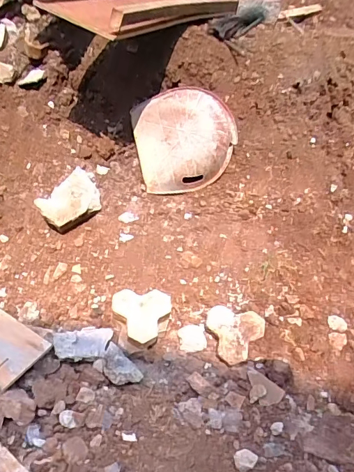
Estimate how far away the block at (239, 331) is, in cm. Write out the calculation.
Endpoints: (228, 308), (228, 365)
True size ≈ 19.6 cm
Size in pixels = 365 − 308 = 57 px
Focal length ≈ 420 px
Depth = focal length × true size / size in pixels = 420 × 19.6 / 57 = 144.4 cm
